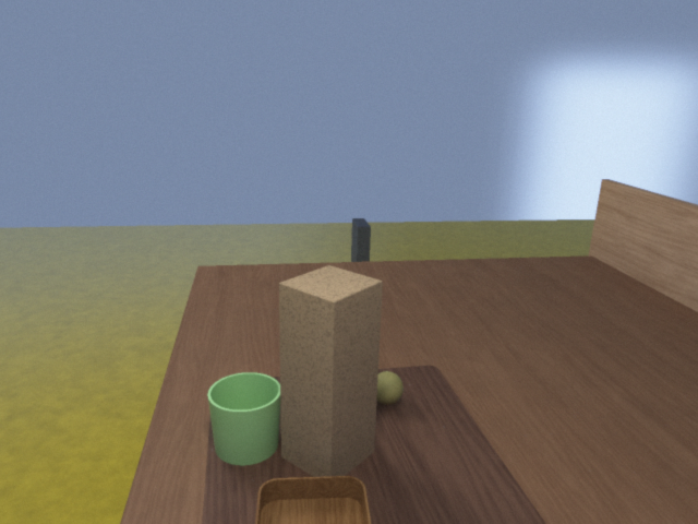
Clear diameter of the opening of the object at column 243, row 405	8 cm
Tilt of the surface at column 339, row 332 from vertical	0 deg
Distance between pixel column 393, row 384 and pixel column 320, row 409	17 cm
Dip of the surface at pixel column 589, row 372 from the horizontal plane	0 deg
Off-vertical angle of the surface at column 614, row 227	0 deg
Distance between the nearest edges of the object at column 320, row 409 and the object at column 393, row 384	7 cm
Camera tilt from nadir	72 deg
